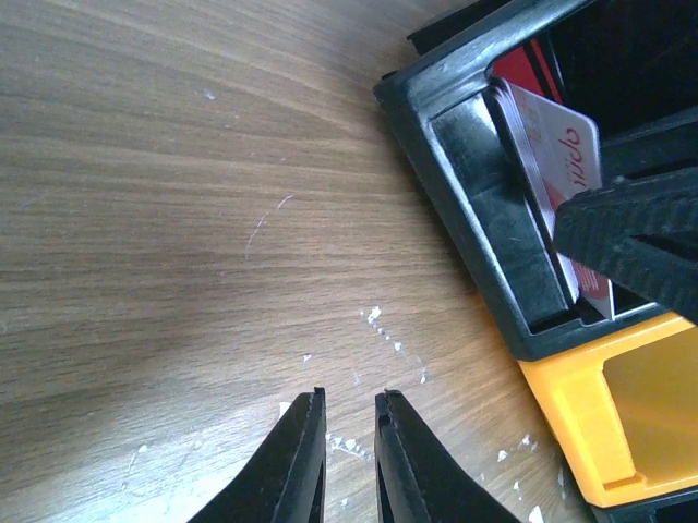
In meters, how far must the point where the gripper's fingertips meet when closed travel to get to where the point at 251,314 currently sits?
0.04

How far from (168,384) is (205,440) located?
0.064 ft

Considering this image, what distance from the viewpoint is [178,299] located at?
0.11m

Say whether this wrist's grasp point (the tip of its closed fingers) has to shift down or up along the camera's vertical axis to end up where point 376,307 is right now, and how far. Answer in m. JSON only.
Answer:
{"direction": "up", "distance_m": 0.019}

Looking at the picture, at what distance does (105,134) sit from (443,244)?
0.13 meters

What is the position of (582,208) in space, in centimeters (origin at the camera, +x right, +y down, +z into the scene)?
(5.7, -1.4, 10.2)

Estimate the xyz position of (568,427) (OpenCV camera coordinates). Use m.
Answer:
(0.099, 0.072, 0.190)

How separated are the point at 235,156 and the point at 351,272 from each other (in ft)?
0.18

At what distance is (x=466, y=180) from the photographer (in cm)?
13.2

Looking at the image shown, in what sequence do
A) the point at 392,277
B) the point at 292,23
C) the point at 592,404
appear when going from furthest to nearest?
the point at 592,404 → the point at 392,277 → the point at 292,23

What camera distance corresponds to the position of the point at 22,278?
86mm

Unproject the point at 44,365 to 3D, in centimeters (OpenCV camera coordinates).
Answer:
(-6.4, 2.1, 8.9)

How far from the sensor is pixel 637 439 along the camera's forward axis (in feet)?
0.71

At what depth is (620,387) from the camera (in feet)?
0.80

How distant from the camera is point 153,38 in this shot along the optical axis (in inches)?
4.02

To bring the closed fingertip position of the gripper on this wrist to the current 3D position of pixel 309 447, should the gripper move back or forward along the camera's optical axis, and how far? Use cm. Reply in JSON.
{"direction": "back", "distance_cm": 2.1}

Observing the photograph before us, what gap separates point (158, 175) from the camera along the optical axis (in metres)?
0.10

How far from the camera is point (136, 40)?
0.10 metres

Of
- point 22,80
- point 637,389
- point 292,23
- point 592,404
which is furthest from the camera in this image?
point 637,389

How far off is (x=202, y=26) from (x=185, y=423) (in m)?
0.10

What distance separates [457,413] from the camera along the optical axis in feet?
0.62

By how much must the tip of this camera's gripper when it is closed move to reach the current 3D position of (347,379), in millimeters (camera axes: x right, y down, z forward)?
(-1, 4, 50)

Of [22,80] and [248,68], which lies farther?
[248,68]

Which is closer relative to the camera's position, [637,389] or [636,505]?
[636,505]

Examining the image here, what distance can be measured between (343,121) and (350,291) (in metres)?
0.06

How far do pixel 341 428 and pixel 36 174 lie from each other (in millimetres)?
112
